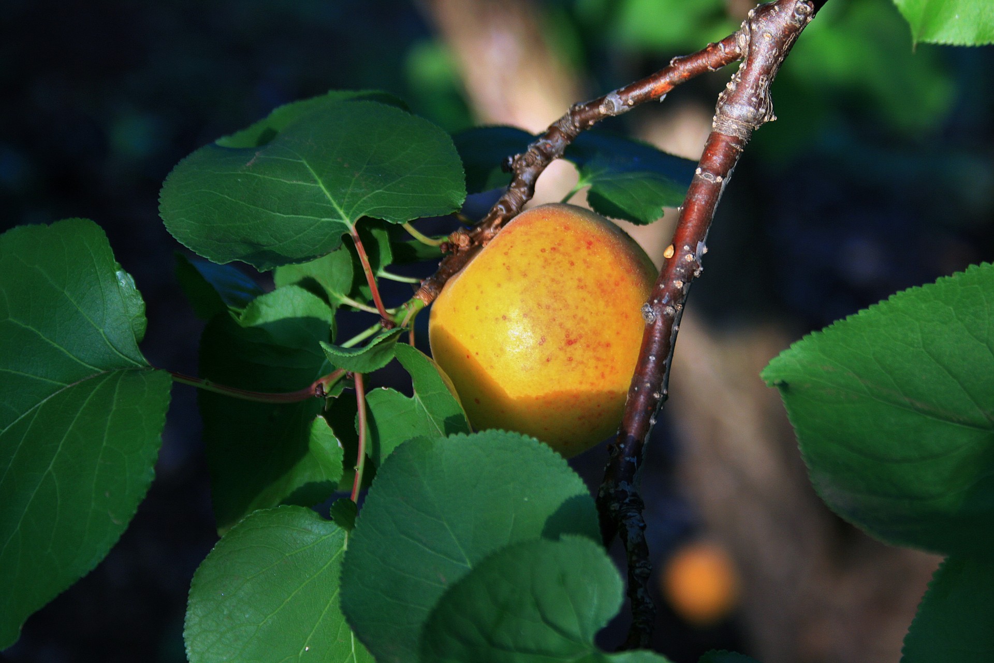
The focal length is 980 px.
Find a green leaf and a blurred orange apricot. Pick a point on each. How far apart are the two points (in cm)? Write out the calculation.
Green leaf: at (311, 185), depth ≈ 18.6 cm
Blurred orange apricot: at (701, 584), depth ≈ 57.8 cm
Gap in the image plane ≈ 23.6 cm
Depth gap = 57.8 - 18.6 = 39.2 cm
Distance = √(gap in the image plane² + depth gap²) = √(23.6² + 39.2²) = 45.8 cm
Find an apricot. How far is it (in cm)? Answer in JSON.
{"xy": [546, 326], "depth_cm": 17.5}
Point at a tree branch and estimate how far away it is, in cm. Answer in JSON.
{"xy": [558, 143], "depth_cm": 19.3}
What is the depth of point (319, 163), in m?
0.186
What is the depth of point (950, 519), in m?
0.141
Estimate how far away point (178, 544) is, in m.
0.554
